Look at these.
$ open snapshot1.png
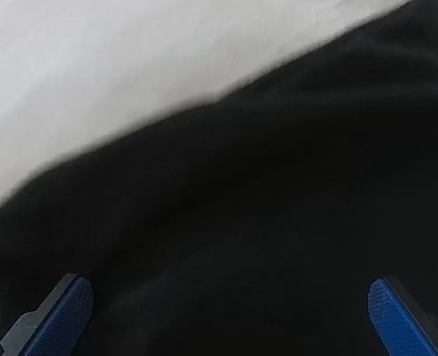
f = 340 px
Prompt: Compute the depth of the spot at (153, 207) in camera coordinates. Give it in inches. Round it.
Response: 6

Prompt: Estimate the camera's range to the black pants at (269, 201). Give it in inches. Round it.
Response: 6

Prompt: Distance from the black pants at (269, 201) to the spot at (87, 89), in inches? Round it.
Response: 5

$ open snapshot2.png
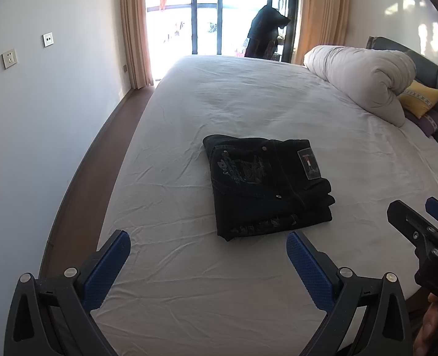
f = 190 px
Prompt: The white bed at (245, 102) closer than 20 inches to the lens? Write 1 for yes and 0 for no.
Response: 0

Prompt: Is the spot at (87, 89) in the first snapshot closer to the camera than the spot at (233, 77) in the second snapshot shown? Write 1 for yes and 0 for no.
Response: 1

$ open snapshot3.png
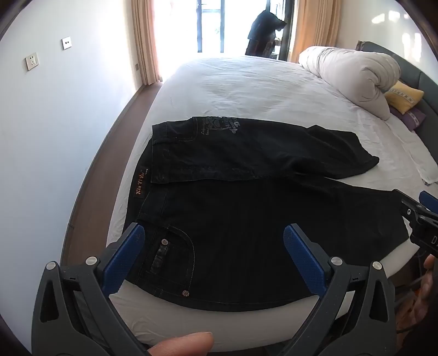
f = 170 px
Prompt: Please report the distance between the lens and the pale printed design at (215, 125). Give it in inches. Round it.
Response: 16

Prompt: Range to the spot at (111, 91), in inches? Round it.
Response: 47

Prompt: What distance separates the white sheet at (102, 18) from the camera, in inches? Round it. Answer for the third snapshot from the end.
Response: 9

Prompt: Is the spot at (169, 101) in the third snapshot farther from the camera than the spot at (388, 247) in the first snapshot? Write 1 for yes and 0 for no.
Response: 1

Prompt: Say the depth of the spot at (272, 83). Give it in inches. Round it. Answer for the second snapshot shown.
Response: 33

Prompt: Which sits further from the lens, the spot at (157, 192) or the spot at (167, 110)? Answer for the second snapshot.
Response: spot at (167, 110)

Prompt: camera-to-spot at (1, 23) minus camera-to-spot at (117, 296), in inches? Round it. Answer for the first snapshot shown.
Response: 3

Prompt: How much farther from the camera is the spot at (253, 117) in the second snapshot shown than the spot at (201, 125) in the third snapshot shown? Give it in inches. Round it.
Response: 6

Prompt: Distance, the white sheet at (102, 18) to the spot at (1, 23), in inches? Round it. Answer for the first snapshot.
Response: 3

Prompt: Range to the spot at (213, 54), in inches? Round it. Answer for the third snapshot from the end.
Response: 9

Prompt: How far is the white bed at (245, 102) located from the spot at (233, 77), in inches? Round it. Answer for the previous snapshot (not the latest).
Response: 12

